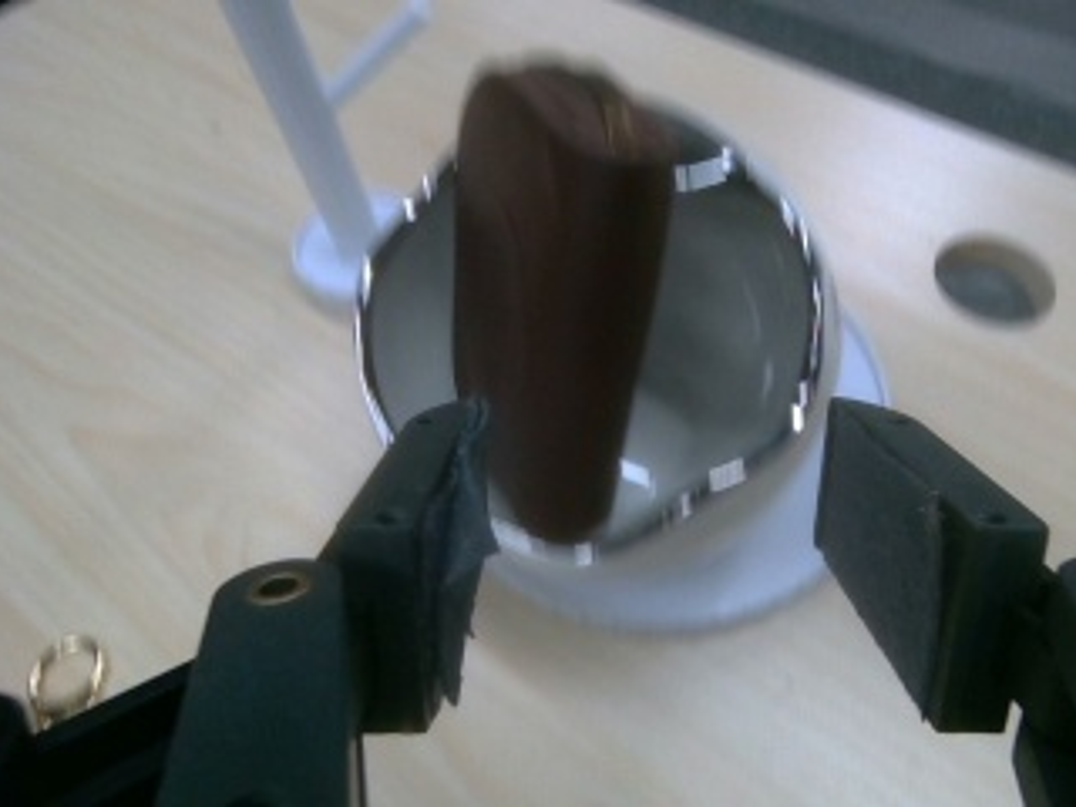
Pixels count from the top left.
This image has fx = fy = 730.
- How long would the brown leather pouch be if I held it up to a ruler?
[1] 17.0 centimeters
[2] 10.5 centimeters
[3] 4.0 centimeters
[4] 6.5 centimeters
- 2
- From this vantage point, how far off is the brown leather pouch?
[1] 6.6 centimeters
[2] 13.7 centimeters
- 2
